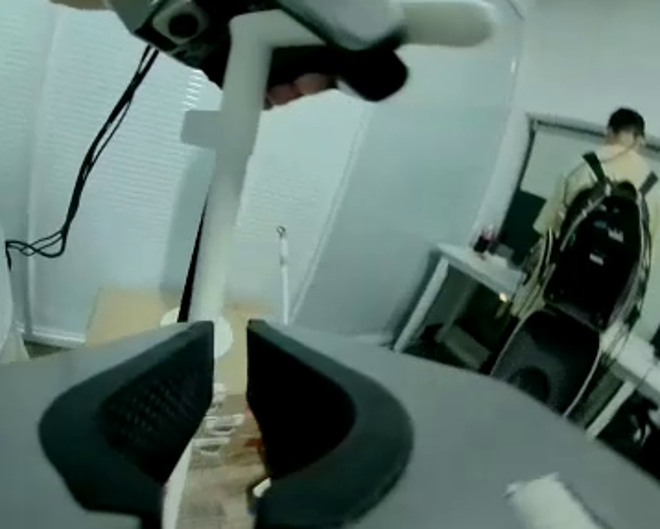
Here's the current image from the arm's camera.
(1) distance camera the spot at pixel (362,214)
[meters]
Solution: That's 1.36 m.
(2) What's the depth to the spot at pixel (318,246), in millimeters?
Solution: Maybe 1298 mm.
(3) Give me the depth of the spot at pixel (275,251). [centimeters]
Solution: Somewhere near 119 cm.
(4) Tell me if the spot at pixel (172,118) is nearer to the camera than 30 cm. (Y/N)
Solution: N
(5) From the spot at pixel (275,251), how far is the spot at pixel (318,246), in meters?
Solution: They're about 0.21 m apart.
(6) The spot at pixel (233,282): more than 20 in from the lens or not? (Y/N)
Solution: Y
